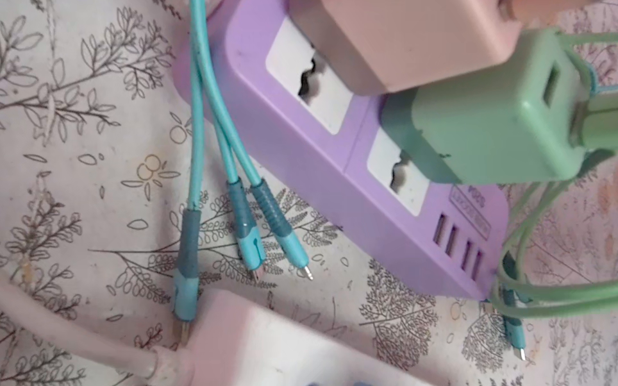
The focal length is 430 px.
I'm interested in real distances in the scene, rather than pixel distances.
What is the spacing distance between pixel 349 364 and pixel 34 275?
10.3 centimetres

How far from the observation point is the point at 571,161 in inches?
5.62

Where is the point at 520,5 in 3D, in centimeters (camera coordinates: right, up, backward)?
(4.6, 3.9, -11.1)

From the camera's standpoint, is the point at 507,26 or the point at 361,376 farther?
the point at 361,376

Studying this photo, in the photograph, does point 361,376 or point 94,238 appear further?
point 361,376

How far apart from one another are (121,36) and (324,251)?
0.11m

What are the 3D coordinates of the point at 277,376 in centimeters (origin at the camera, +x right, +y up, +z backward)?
(-1.0, -5.0, -12.5)

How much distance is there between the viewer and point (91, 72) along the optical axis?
0.12 metres

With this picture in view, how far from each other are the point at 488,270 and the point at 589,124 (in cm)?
8.6

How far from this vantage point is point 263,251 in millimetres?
154

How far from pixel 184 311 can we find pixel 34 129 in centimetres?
6.5

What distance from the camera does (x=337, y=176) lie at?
149 millimetres

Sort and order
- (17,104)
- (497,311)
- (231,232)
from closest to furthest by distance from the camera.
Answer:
(17,104)
(231,232)
(497,311)

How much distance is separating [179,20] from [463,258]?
0.15 m

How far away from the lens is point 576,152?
0.473 ft

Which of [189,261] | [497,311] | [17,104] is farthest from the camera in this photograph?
[497,311]

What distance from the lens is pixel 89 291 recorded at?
0.377 feet

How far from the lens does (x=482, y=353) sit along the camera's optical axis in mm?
268

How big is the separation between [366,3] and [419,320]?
0.16 m

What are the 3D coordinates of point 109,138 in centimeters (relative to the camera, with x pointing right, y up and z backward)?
(-6.0, 1.5, -12.0)

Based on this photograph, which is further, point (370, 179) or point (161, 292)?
point (370, 179)

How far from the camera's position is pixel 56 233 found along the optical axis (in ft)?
0.36

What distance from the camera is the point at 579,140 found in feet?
0.46
